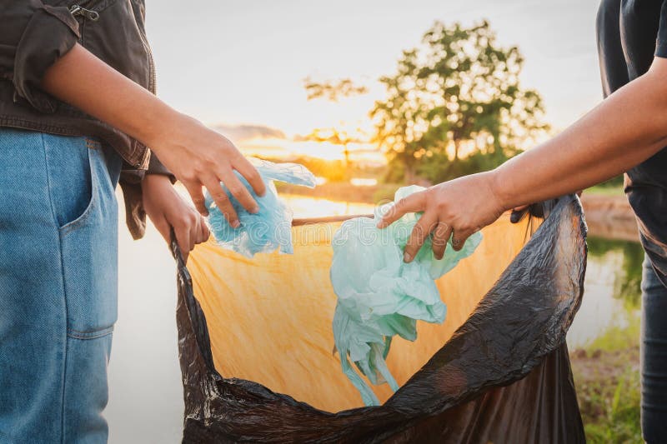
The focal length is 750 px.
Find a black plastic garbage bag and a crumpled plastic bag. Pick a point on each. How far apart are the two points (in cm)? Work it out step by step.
Black plastic garbage bag: at (448, 389), depth ≈ 87.7 cm
Crumpled plastic bag: at (384, 291), depth ≈ 92.7 cm
Gap across the image ≈ 13.1 cm
Depth gap = 92.7 - 87.7 = 5.0 cm
Total distance = sqrt(gap across the image^2 + depth gap^2) = sqrt(13.1^2 + 5.0^2) = 14.0 cm
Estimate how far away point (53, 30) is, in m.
0.75
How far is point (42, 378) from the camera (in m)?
0.77
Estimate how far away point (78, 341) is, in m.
0.78
